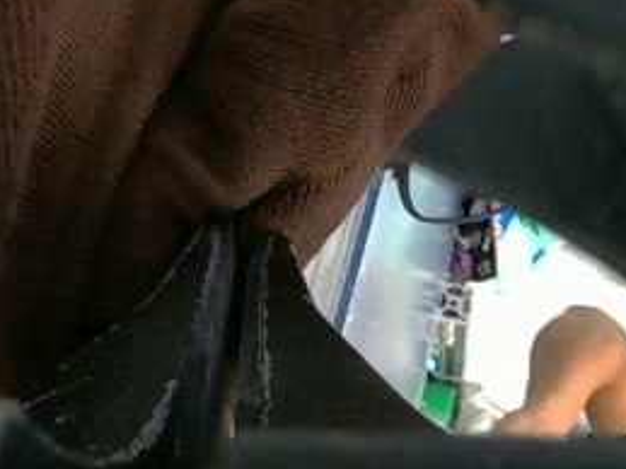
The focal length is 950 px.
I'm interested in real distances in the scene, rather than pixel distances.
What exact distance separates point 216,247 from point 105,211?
1.8 cm

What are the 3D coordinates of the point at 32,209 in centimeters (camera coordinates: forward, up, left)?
(11.9, 0.3, 3.6)

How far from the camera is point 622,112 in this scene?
21.3 cm

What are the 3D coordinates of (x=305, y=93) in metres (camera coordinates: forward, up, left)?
(0.138, 0.021, 0.001)

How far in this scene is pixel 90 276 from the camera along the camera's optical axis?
0.135 meters

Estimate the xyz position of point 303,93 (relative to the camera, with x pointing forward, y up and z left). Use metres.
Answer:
(0.138, 0.021, 0.001)

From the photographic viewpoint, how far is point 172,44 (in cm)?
14.1

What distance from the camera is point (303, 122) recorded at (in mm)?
139

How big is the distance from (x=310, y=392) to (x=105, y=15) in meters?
0.065

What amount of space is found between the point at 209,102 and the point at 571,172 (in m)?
0.099

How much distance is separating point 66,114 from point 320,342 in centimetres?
4.7

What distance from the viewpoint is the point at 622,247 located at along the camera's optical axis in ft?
0.678

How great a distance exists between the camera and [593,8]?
14.1 cm

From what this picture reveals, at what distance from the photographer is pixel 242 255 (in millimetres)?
132

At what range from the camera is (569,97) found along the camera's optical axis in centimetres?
21.1

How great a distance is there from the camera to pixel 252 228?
141mm

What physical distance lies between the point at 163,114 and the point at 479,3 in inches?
2.04
